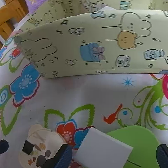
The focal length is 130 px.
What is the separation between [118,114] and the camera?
0.497 ft

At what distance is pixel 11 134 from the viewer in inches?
7.34

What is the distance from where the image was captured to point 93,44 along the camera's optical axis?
0.136m

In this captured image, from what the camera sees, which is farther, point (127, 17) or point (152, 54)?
point (152, 54)

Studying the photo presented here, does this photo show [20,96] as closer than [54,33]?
No

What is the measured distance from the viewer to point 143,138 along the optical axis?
4.76 inches

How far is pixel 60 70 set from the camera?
7.36 inches

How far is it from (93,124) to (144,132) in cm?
6.1

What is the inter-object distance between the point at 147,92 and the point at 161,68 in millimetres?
37

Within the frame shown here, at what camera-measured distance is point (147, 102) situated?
0.487 ft

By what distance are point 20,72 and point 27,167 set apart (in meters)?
0.187

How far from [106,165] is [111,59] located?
0.379 ft

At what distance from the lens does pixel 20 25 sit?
43.3 cm

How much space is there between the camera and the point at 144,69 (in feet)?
0.514

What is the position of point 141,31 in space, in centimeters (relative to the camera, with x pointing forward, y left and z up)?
(10.9, -5.1, 5.3)

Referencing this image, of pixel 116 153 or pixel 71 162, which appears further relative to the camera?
pixel 71 162

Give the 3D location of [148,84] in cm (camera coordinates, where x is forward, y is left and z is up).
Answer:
(16.1, -8.6, 0.2)

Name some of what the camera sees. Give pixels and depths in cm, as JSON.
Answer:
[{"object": "flat green disc", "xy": [136, 142], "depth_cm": 12.1}, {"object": "white block", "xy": [104, 153], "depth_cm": 10.2}, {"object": "pale green cartoon-print box", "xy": [102, 46], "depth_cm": 13.8}]
